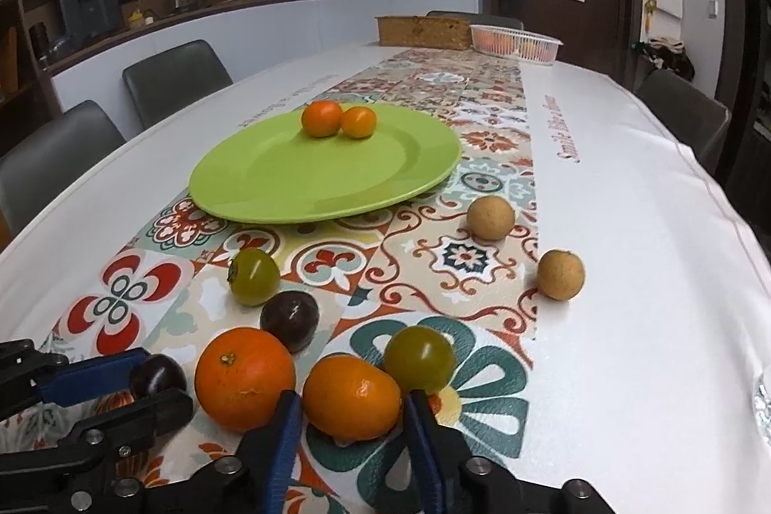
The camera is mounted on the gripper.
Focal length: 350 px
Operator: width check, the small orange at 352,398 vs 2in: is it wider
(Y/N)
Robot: N
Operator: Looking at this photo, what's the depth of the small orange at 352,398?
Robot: About 111mm.
